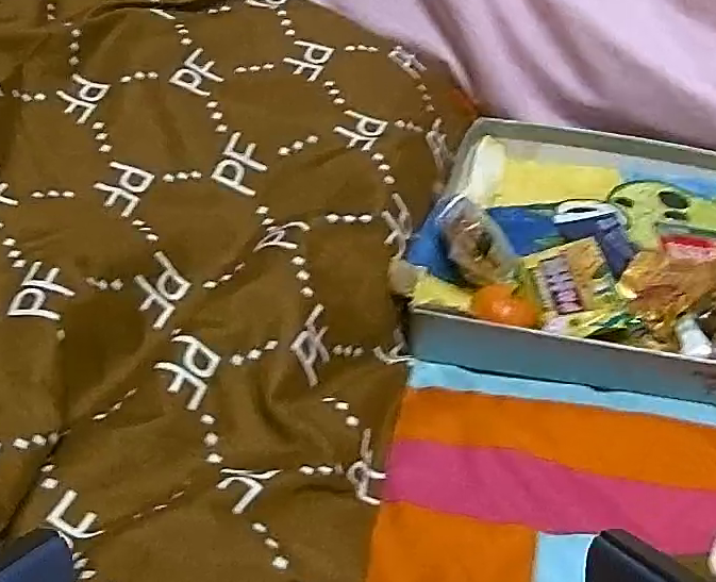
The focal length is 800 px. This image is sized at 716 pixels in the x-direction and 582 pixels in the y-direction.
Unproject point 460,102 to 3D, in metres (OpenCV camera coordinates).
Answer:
(0.078, -0.143, 0.591)

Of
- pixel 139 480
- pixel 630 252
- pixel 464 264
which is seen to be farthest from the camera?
pixel 630 252

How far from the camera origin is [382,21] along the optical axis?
2.143ft

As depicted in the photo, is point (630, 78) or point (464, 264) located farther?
point (630, 78)

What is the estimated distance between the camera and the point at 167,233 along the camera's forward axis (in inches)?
16.05

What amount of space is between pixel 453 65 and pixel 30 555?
0.597 meters

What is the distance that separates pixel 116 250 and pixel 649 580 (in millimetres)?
323

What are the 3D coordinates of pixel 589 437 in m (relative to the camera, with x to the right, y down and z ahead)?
(0.117, 0.072, 0.383)

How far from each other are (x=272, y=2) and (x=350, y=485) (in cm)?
35.1

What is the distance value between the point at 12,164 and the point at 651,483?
36.8 centimetres

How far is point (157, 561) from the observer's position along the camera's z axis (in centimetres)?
25.2

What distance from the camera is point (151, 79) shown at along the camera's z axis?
0.456 meters

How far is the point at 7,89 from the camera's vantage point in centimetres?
40.8

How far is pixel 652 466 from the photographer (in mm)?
374

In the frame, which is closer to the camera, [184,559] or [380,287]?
[184,559]

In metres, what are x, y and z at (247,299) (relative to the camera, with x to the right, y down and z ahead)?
(-0.053, 0.004, 0.377)

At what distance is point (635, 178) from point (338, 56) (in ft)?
0.827

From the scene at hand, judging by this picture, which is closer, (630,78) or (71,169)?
(71,169)

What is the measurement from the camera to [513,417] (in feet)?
1.284

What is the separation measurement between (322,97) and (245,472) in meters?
0.256

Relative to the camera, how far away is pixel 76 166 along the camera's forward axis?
1.362 feet

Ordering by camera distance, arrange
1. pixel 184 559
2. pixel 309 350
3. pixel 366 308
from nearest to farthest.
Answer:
1. pixel 184 559
2. pixel 309 350
3. pixel 366 308

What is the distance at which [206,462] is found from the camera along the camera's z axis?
1.063ft
